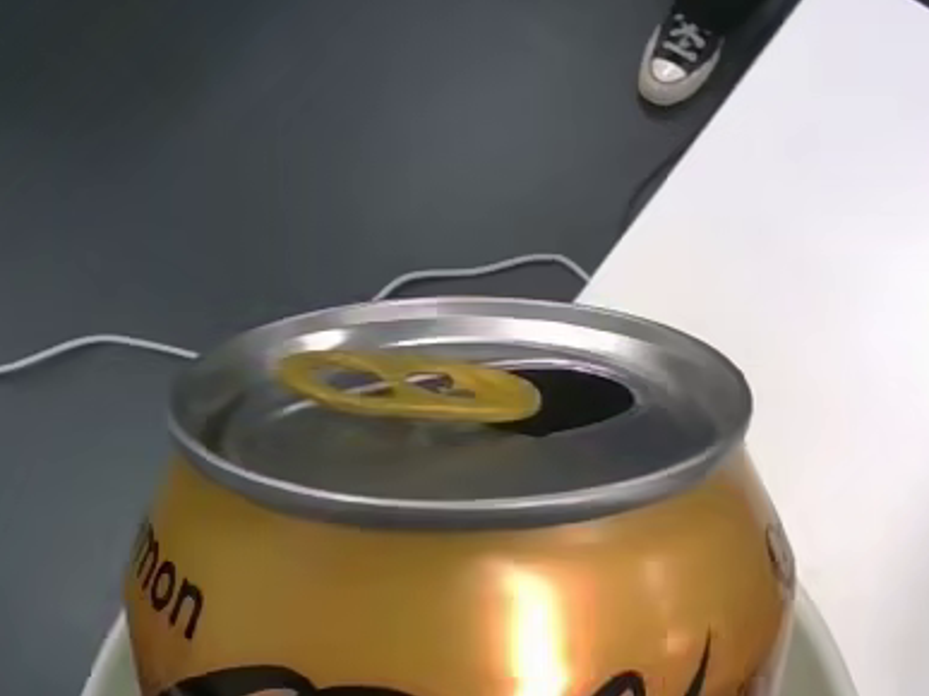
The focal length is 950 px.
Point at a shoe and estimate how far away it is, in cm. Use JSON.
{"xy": [678, 58], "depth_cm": 142.6}
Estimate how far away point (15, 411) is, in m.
1.348
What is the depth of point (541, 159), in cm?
146.5
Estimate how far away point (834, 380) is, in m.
0.531
